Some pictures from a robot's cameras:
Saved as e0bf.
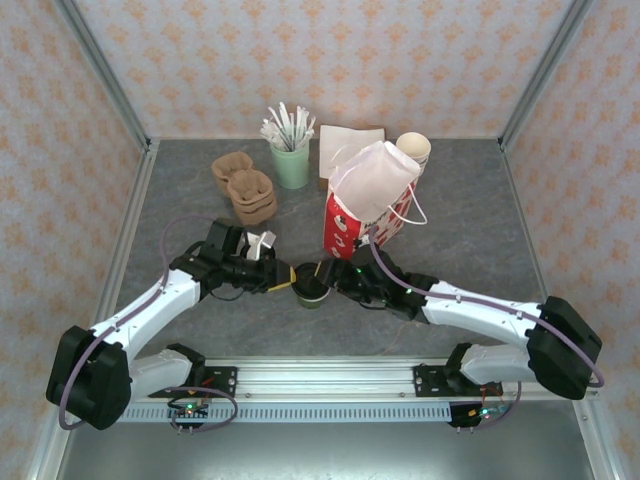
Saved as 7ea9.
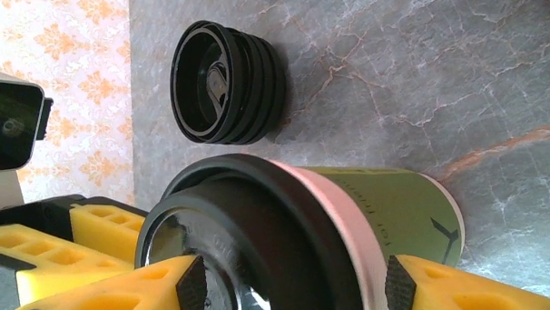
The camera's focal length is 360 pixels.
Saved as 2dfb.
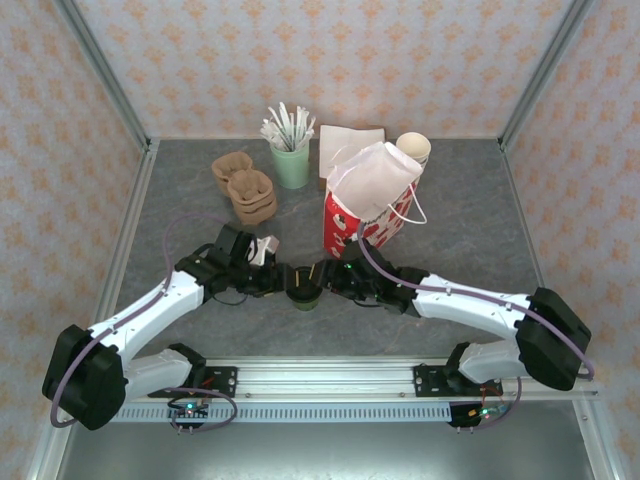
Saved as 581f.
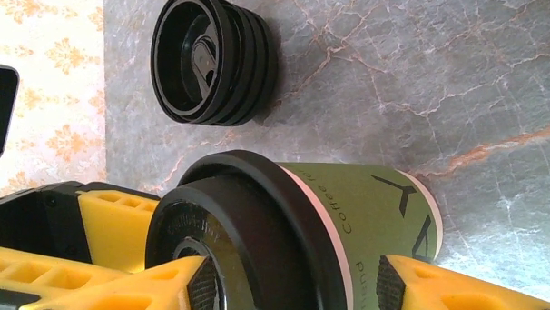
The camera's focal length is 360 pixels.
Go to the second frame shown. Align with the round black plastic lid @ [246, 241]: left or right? left
